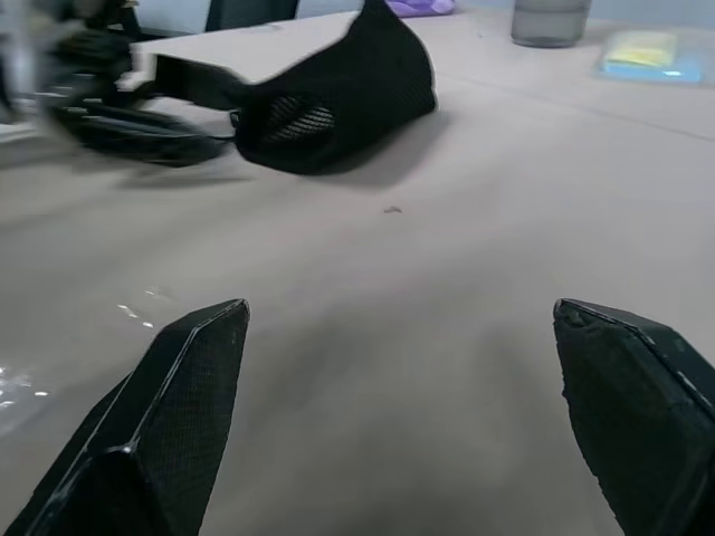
Q1. What is the depth value of the spot at 457,466?
Options: 9.9 cm | 19.0 cm
A1. 9.9 cm

Q2. Which is farther out, the spot at 22,83 or the spot at 676,338?
Options: the spot at 22,83 | the spot at 676,338
A2. the spot at 22,83

Q3. How far away does the spot at 675,361 sit from the point where this was shot?
Options: 12.9 cm | 9.1 cm | 4.6 cm | 6.5 cm
A3. 6.5 cm

Q4. Tell me by how much the spot at 137,133 is farther from the camera than the spot at 165,393.
Options: 8.6 cm | 17.9 cm | 2.0 cm | 4.1 cm
A4. 17.9 cm

Q5. Distance of the spot at 20,113 from the lens?
Options: 24.8 cm | 11.4 cm
A5. 24.8 cm

